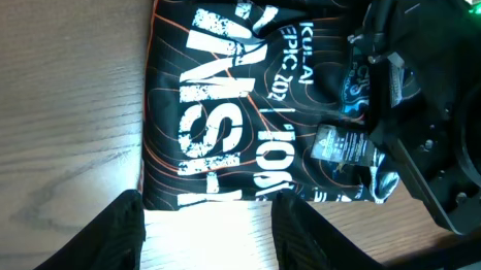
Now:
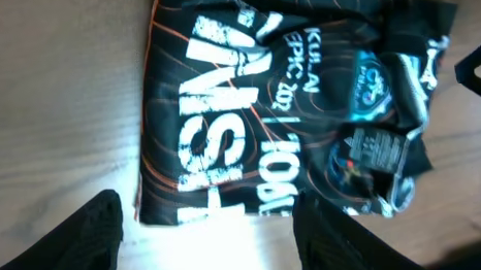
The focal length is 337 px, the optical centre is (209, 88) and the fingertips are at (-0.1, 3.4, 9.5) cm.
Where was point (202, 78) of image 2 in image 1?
[202, 68]
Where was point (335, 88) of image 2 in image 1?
[328, 80]
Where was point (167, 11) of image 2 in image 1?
[168, 4]
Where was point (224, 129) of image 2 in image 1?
[222, 117]
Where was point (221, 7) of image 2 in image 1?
[219, 0]
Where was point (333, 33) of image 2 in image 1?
[326, 28]
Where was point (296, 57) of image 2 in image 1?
[291, 49]
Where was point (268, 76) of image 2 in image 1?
[265, 67]
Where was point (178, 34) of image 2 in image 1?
[178, 25]
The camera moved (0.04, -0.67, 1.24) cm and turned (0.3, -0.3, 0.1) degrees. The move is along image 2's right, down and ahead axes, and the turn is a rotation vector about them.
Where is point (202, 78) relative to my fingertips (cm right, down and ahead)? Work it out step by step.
Same point in image 1: (202, 68)
Lens distortion: small
Corrected for the turn = (202, 68) rotated by (-0.3, 0.3, -0.1) degrees = (204, 70)
Disparity in y = 70 - 78 = -8 px, too small to triangulate
Depth by eye ≈ 23.4 cm
Right of the camera = (x - centre x) · depth / focal length = (202 - 209) · 23.4 / 337 = -0.5 cm
Down from the camera = (y - centre y) · depth / focal length = (78 - 88) · 23.4 / 337 = -0.7 cm
Offset = (right, down, depth) - fingertips = (-0.5, -0.7, 23.4) - (-0.1, 3.4, 9.5) = (-0.4, -4.1, 13.9) cm
Would the fingertips close on that exact spot? no
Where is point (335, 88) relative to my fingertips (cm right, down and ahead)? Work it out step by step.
Same point in image 1: (328, 80)
Lens distortion: small
Corrected for the turn = (328, 80) rotated by (-0.3, 0.3, -0.1) degrees = (330, 82)
Disparity in y = 82 - 88 = -6 px, too small to triangulate
Depth by eye ≈ 25.4 cm
Right of the camera = (x - centre x) · depth / focal length = (335 - 209) · 25.4 / 337 = 9.5 cm
Down from the camera = (y - centre y) · depth / focal length = (88 - 88) · 25.4 / 337 = 0.0 cm
Offset = (right, down, depth) - fingertips = (9.5, 0.0, 25.4) - (-0.1, 3.4, 9.5) = (9.6, -3.4, 15.9) cm
Would the fingertips close on that exact spot? no
